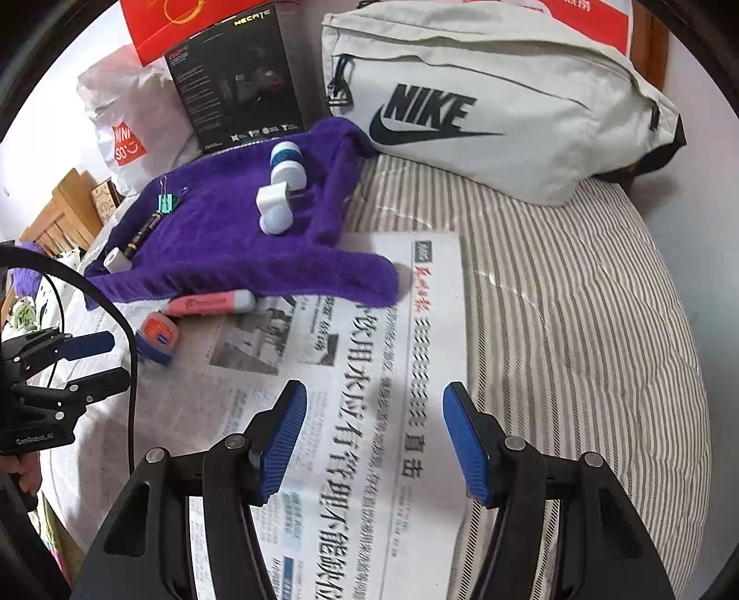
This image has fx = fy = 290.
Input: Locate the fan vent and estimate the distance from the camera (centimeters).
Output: This photo doesn't show any fan vent.
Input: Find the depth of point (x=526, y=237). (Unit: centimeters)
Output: Approximately 21.4 cm
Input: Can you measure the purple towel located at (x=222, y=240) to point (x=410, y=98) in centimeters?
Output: Approximately 22.9 cm
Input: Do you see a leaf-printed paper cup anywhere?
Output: No
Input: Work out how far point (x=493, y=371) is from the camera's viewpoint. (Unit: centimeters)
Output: Approximately 15.9 cm
